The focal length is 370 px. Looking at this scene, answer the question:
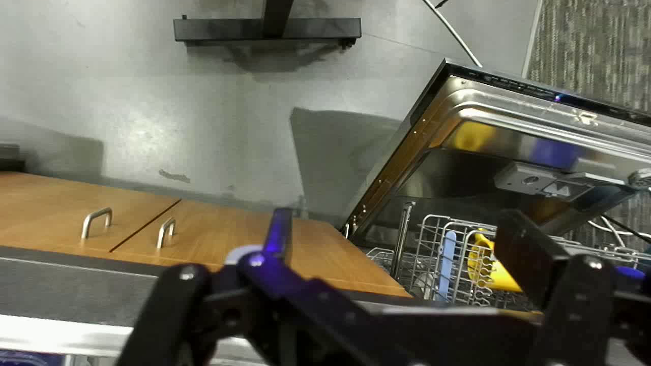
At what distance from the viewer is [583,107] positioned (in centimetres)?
70.1

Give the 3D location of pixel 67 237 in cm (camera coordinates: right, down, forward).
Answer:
(-39.8, 8.4, 57.5)

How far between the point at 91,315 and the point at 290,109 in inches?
39.33

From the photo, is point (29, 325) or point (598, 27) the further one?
point (598, 27)

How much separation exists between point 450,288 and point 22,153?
1.281 m

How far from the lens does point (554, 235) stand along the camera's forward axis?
3.397 ft

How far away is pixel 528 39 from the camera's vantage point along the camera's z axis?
143.3 cm

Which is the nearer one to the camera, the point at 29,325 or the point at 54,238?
the point at 29,325

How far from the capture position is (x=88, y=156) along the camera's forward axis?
3.867 feet

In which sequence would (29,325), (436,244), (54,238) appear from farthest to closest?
(436,244)
(54,238)
(29,325)

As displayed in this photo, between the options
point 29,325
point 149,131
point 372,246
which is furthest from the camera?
point 149,131

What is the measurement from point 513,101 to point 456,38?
2.612 ft

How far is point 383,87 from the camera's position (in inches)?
52.61

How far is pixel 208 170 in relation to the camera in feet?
4.094

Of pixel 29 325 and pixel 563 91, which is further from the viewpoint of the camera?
pixel 563 91

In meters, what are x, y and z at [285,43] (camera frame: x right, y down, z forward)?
(-0.138, -0.472, 1.261)

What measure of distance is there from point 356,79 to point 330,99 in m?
0.117

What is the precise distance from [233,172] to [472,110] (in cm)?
84.0

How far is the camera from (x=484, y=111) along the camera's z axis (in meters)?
0.659

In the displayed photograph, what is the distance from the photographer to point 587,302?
0.294 ft

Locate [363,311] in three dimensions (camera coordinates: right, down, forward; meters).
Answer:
(0.009, 0.030, 0.086)

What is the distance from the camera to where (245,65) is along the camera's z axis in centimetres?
124.9

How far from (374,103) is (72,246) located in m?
1.034
